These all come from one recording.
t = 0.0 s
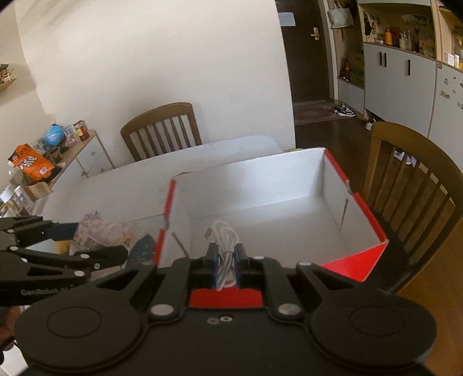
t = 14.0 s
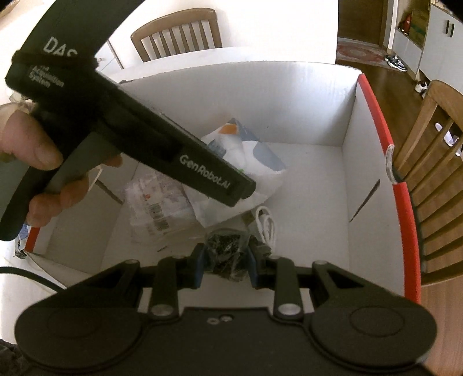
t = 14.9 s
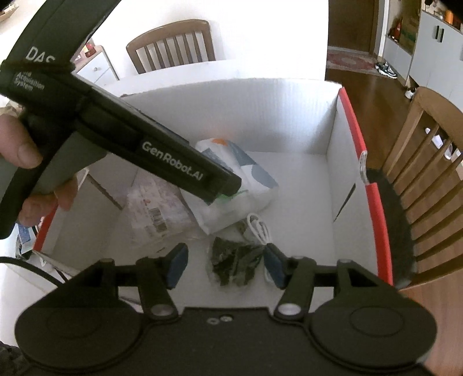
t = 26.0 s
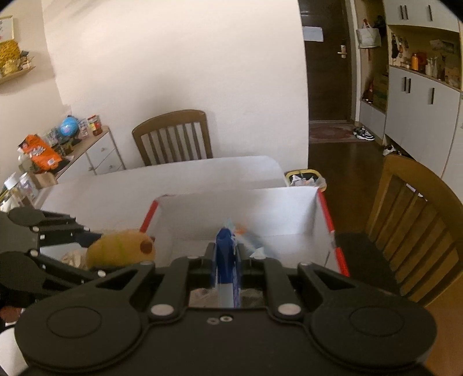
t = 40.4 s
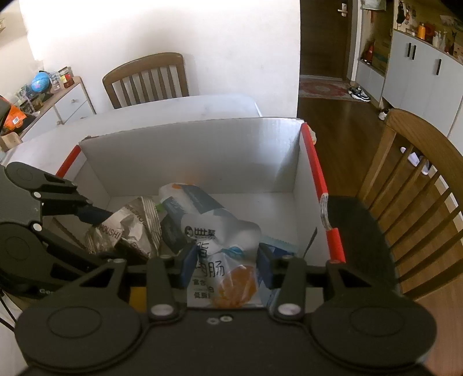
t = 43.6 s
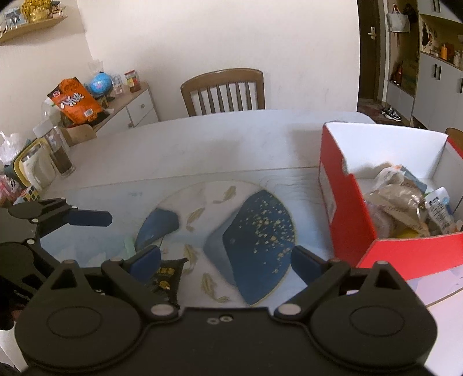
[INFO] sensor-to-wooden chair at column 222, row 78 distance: 104 cm
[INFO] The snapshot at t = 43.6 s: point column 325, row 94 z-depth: 109 cm
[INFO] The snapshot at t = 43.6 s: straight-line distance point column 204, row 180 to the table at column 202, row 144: 13 cm
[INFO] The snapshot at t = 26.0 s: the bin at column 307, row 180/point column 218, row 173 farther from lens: The bin at column 307, row 180
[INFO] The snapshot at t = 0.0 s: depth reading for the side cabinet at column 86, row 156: 109 cm
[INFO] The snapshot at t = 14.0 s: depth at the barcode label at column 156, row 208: 19 cm
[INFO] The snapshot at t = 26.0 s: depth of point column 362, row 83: 209 cm
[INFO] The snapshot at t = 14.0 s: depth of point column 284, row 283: 7 cm
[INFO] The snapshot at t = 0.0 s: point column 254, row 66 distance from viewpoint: 107 cm
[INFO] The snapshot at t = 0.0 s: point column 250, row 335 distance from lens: 5 cm
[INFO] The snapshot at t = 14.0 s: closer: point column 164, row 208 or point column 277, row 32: Point column 164, row 208
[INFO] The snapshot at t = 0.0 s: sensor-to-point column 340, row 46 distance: 200 cm
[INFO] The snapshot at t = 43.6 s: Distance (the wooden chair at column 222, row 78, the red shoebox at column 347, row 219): 108 cm
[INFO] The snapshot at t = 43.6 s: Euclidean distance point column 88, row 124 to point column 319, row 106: 125 cm
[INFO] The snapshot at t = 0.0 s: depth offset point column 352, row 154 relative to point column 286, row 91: 53 cm
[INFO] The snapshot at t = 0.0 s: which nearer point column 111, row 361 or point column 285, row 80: Point column 111, row 361
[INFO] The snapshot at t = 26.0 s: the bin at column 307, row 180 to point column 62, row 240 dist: 139 cm
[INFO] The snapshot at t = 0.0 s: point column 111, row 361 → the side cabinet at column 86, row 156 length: 137 cm
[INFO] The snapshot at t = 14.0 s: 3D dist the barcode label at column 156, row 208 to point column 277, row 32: 113 cm
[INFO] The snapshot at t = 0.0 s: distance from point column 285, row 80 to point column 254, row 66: 21 cm
